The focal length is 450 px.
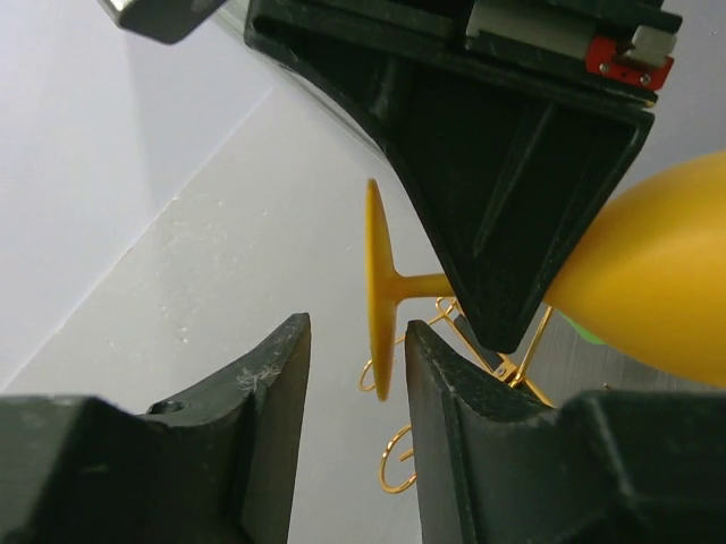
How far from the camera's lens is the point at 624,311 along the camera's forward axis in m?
0.13

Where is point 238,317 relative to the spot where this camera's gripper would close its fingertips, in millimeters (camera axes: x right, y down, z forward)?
(-166, 42, 451)

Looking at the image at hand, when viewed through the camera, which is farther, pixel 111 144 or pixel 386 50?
pixel 111 144

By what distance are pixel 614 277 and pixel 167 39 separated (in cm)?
15.0

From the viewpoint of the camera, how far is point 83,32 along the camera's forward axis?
589 millimetres

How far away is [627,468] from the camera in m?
0.03

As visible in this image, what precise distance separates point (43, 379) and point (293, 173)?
1.381 ft

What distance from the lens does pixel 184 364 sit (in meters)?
0.55

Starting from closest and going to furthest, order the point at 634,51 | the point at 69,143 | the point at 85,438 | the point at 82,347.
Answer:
the point at 85,438 → the point at 634,51 → the point at 82,347 → the point at 69,143

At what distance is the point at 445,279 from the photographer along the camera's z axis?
0.489 feet

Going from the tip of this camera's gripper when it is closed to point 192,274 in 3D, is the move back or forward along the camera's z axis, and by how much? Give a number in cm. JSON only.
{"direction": "forward", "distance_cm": 43.5}

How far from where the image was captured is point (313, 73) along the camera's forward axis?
0.10m

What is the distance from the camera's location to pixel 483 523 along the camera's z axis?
0.211 feet

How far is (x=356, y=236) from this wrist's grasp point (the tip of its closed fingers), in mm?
580

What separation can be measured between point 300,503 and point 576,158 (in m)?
0.58

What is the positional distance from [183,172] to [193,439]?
631 millimetres

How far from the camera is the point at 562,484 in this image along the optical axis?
42 mm

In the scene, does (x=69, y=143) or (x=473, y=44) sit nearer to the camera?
(x=473, y=44)

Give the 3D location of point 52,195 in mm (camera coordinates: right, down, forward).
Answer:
(-373, -95, 528)

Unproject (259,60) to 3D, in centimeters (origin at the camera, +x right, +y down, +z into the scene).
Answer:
(-16.9, -34.6, 71.5)

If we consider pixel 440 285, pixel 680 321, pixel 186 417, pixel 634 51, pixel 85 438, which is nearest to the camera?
pixel 85 438

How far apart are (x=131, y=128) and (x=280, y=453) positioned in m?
0.62

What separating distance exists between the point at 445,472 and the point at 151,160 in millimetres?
626

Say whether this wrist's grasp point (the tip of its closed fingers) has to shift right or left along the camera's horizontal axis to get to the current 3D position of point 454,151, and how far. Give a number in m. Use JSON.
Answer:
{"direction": "right", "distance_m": 0.027}

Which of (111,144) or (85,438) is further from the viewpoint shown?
(111,144)

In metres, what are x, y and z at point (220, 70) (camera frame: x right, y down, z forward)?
(-0.219, -0.312, 0.676)

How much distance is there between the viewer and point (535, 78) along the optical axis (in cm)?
10.2
